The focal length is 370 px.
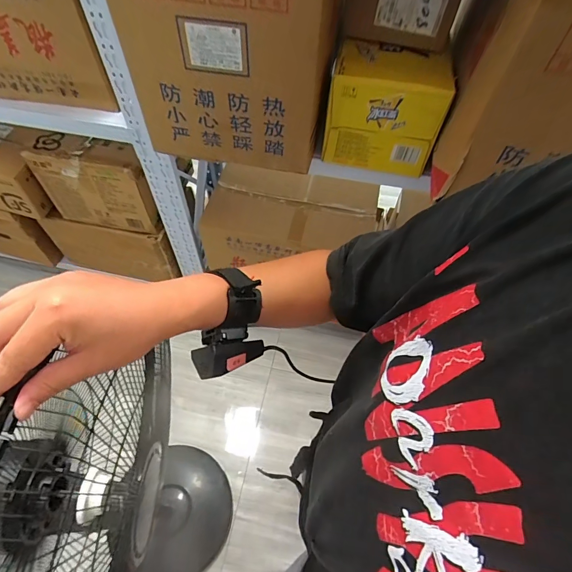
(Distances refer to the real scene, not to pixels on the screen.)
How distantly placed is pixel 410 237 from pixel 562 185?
11.8 centimetres

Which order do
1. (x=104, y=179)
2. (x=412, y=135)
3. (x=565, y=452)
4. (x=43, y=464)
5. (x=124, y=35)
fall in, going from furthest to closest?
(x=104, y=179), (x=412, y=135), (x=124, y=35), (x=43, y=464), (x=565, y=452)

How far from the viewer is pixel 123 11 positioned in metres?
0.643

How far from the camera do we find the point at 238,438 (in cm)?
136.7

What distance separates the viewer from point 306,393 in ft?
4.838

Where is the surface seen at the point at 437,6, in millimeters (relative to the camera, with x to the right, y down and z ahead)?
(300, -552, 729)

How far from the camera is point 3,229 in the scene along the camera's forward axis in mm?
1424

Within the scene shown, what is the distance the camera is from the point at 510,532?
0.205m

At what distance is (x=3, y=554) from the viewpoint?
37.9cm

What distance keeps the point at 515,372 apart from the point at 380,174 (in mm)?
747

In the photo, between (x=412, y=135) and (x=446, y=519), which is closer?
(x=446, y=519)

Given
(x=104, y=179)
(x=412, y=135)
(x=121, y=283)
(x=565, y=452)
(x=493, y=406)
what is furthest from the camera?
(x=104, y=179)

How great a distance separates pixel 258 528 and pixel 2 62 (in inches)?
60.13

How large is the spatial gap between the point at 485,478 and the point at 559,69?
0.632 meters

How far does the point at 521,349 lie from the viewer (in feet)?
0.723

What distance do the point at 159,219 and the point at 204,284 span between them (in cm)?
103.4

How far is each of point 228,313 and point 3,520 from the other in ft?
1.114

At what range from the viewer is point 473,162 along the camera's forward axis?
714mm

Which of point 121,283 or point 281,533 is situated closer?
point 121,283

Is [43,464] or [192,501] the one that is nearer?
[43,464]

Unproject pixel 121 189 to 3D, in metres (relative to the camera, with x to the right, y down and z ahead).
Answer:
(-0.516, -0.303, 1.158)

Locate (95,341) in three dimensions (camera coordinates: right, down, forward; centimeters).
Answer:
(-13.2, 3.8, 25.5)

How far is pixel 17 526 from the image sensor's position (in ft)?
1.296
